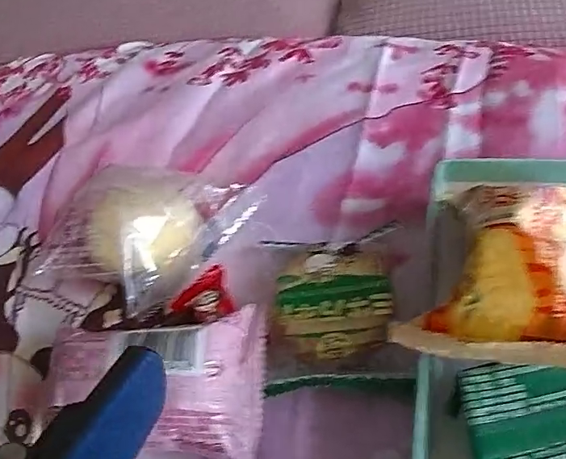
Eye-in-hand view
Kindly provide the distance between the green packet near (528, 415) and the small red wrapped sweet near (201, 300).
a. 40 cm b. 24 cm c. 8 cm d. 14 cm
d
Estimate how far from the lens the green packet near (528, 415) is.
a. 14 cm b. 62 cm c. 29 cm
a
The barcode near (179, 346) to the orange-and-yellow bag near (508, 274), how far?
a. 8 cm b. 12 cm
b
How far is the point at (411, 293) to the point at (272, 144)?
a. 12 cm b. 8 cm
a
